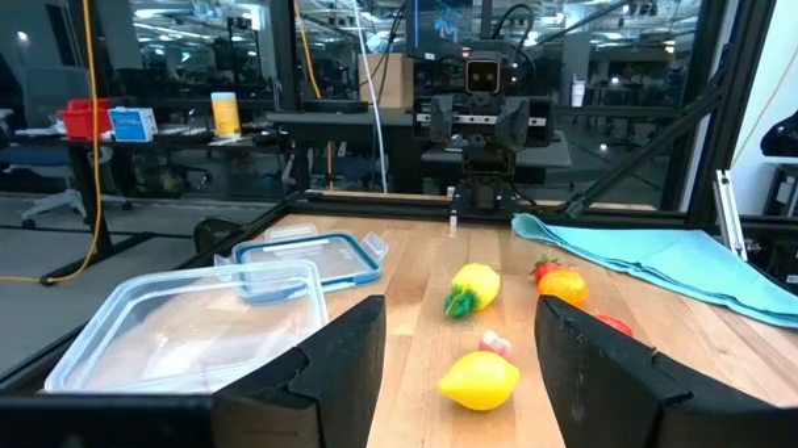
teleop check: sideways distance from claw to the lemon seen at <480, 381>, in mm? -> 30 millimetres to the right
Along the direction of approach, how far does the lemon seen at <480, 381> lie ahead of the tips, in mm? -> 164 millimetres
